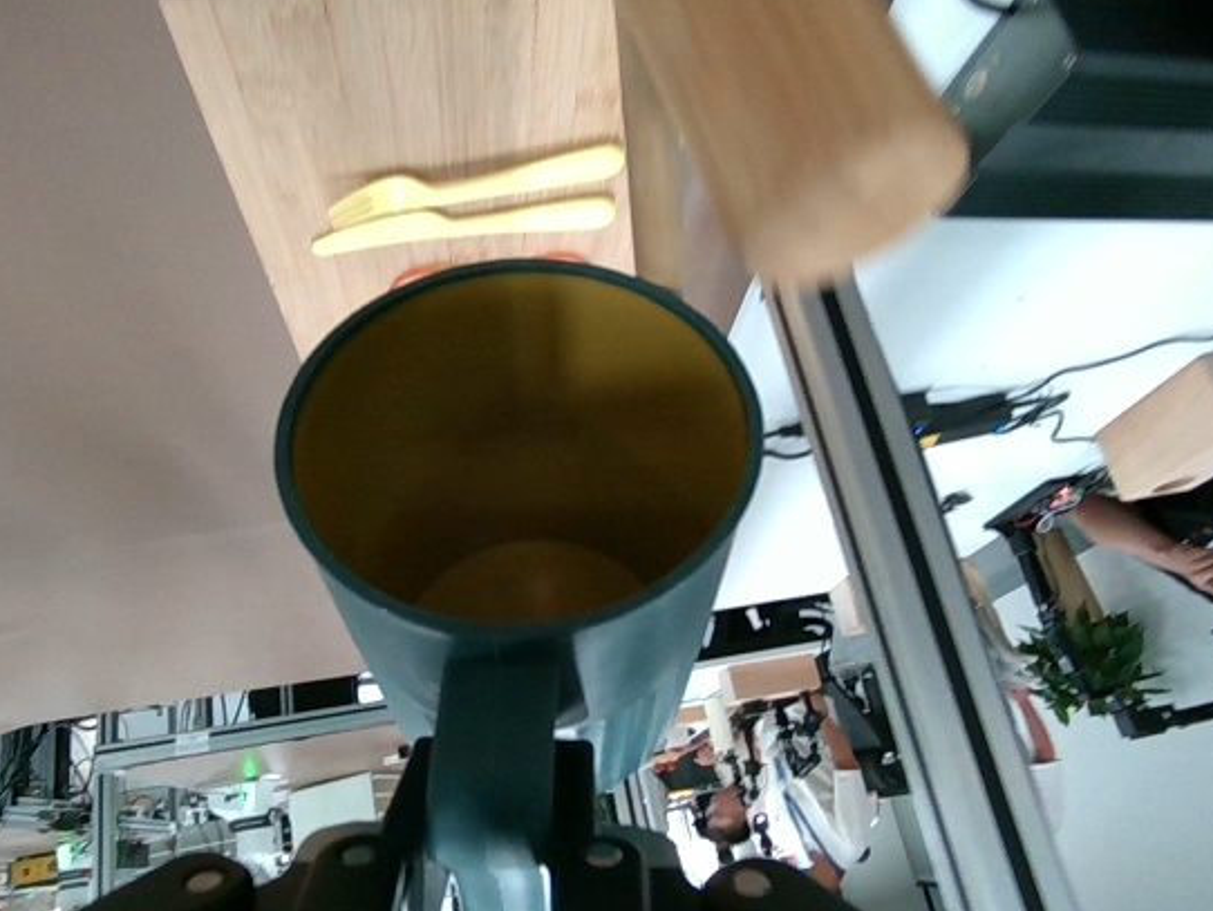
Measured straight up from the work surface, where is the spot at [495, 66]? 0.7in.
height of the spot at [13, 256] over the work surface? 0.0in.
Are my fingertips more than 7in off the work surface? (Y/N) Y.
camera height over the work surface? 13.7in.
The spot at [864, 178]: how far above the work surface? 10.2in.
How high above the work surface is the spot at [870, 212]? 10.3in.
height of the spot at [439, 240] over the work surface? 0.7in.
